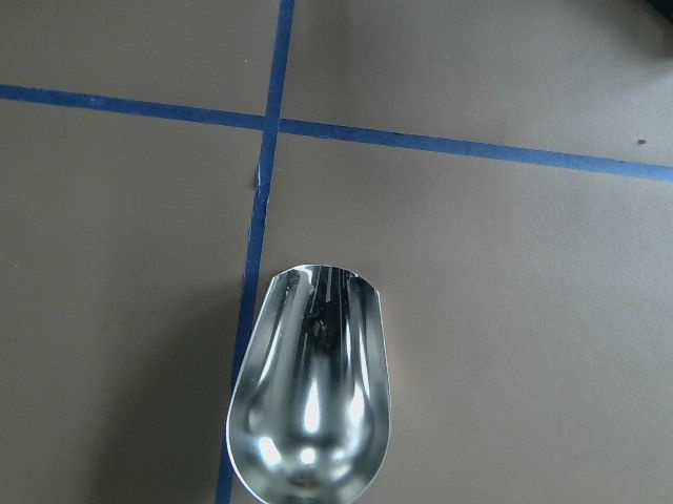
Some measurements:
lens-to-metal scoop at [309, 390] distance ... 310 mm
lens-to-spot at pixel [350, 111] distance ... 342 mm
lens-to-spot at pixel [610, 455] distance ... 338 mm
